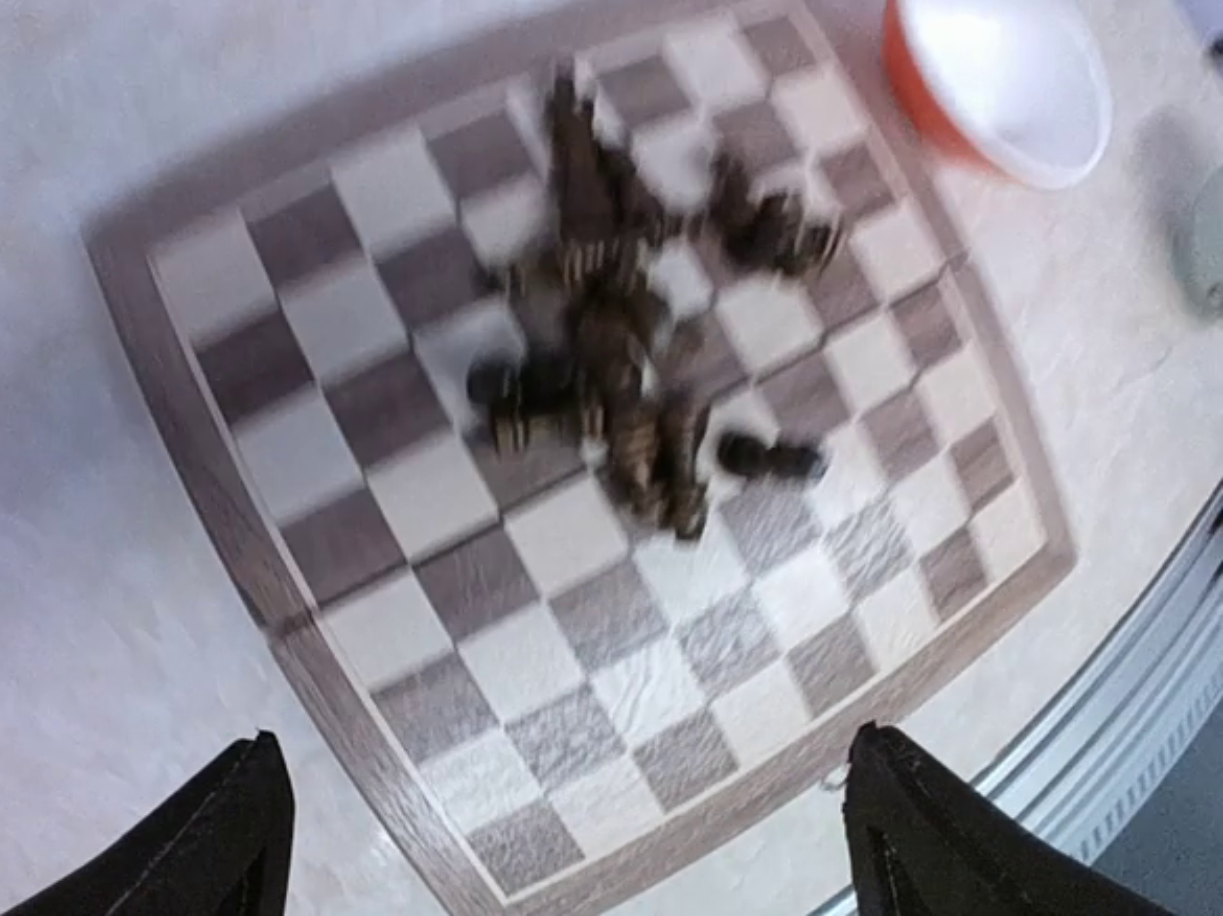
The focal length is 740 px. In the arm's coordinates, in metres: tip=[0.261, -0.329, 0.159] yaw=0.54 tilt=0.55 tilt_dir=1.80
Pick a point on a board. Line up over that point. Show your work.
Board: at (513, 643)
Where the gripper would land: (487, 613)
Offset right in the image ≈ 0.007 m
Offset up in the image ≈ -0.010 m
Image right, in the arm's axes = (cos(yaw), sin(yaw)) = (cos(0.54), sin(0.54)) = (0.858, 0.514)
Image up, in the arm's axes = (-sin(yaw), cos(yaw)) = (-0.514, 0.858)
Move = offset right × image right + offset up × image up = 0.007 × (0.858, 0.514) + (-0.010) × (-0.514, 0.858) = (0.011, -0.005) m
New position = tip + move = (0.261, -0.329) + (0.011, -0.005) = (0.272, -0.334) m
Distance to move = √(0.011² + (-0.005)²) = 0.012 m
Lined up before moving (within 0.02 m)? 0.012 < 0.02, so yes
